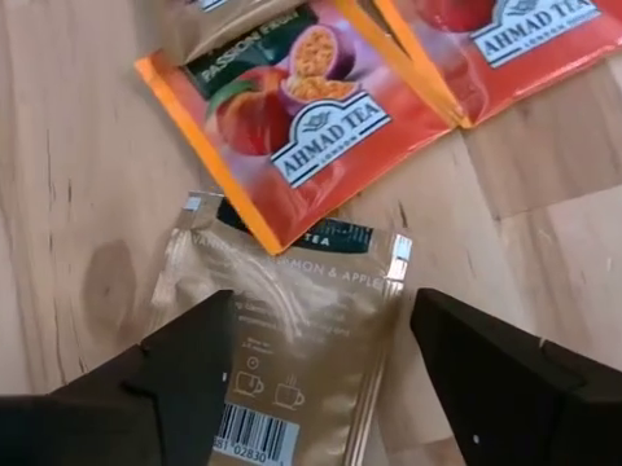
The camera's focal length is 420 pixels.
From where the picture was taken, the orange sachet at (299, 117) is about 117 millimeters away.
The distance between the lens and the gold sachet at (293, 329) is 109 millimeters.
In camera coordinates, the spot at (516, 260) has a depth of 112 millimeters.
